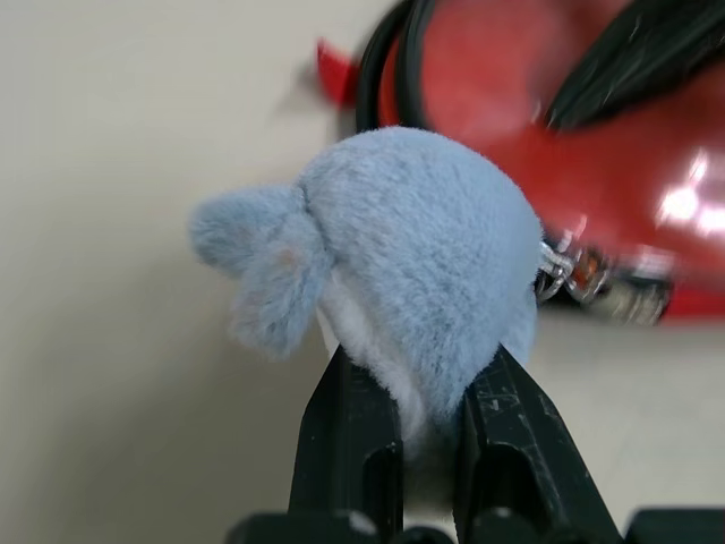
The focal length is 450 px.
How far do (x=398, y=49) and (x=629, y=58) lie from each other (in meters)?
0.07

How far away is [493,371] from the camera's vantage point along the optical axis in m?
0.07

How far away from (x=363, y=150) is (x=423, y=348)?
0.106ft

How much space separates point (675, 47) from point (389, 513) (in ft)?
0.49

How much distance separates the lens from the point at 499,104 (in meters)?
0.15

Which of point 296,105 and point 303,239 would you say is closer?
point 303,239

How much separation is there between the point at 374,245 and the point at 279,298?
0.053ft

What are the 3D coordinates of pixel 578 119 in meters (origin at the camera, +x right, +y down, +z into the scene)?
(0.071, -0.051, 0.146)

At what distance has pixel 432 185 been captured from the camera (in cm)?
6.9

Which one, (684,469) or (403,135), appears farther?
(684,469)

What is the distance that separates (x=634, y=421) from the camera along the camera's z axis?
13.4 cm

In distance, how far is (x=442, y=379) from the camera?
0.06 metres

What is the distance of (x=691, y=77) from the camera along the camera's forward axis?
0.464 ft

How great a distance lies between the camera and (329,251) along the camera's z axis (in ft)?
0.23

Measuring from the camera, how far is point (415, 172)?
0.07 metres

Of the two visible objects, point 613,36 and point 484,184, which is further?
point 613,36

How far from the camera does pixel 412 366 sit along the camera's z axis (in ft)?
0.21

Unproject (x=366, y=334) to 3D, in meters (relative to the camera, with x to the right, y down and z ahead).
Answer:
(0.001, 0.009, 0.066)

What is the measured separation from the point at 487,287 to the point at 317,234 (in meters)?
0.03

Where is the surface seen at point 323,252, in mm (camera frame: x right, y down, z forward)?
(-6, -3, 68)

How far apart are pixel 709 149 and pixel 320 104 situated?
0.14m
